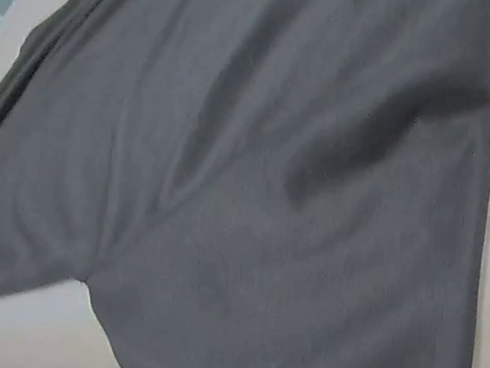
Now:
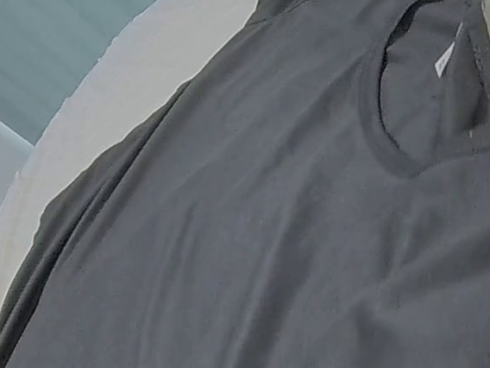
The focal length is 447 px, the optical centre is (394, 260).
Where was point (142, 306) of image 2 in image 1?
[131, 68]
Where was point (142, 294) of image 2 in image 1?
[132, 61]
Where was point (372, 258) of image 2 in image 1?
out of view
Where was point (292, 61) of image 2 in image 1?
out of view
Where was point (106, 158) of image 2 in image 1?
out of view
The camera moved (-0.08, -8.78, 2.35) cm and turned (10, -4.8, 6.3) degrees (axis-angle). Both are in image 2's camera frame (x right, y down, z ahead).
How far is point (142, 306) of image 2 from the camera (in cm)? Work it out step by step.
In image 1: (131, 68)
Lens distortion: too large to triangulate
Depth ≈ 25.7 cm
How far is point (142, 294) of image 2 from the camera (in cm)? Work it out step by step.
In image 1: (132, 61)
Lens distortion: too large to triangulate
Depth ≈ 26.4 cm
